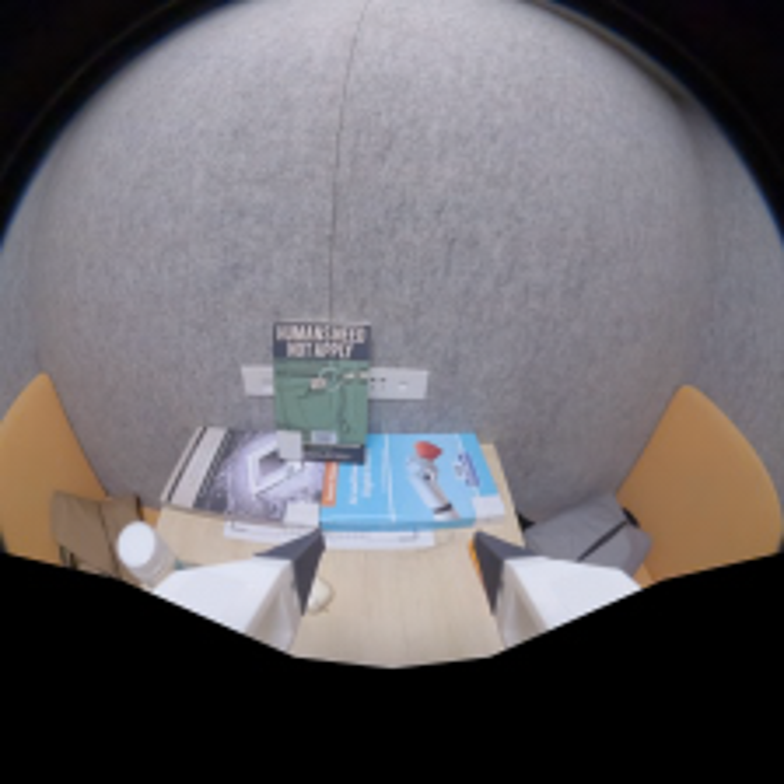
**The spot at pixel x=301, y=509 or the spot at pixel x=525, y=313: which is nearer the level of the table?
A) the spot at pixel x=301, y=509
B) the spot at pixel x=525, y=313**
A)

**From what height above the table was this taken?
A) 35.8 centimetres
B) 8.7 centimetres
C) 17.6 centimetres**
A)

